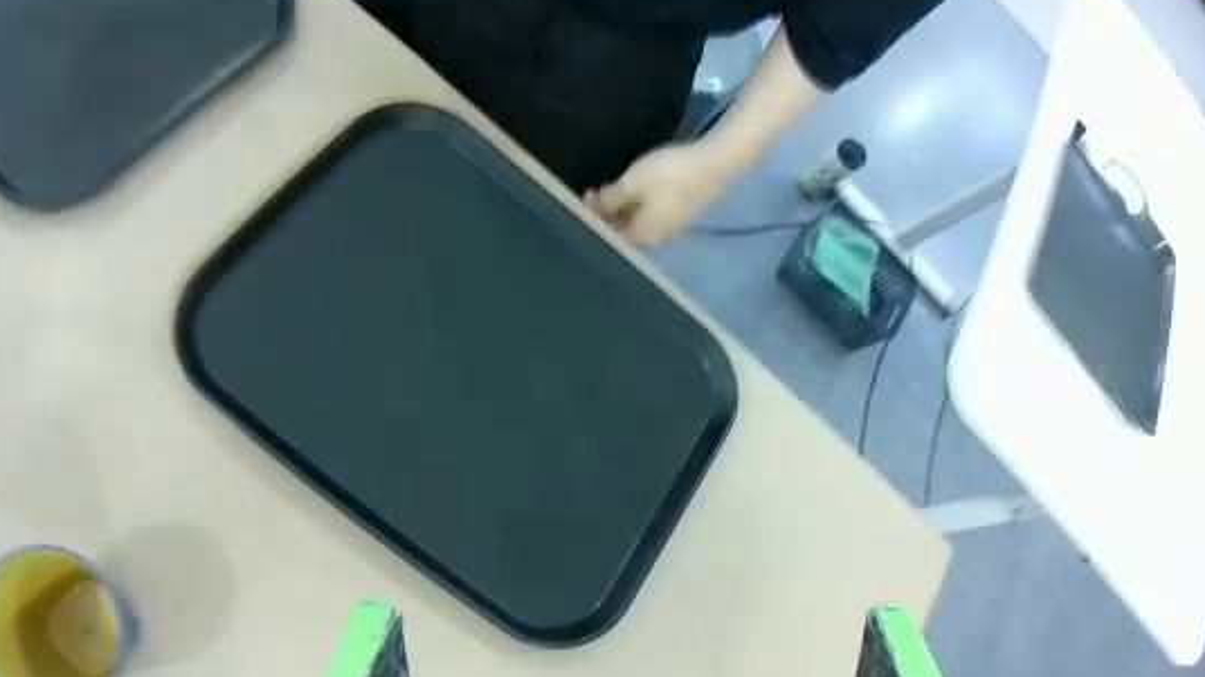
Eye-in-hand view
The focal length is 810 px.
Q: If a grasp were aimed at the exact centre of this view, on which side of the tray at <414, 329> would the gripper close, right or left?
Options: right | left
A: right
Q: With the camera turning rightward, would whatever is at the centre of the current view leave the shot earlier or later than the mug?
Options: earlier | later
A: later
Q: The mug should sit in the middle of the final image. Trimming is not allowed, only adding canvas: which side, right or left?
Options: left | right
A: left
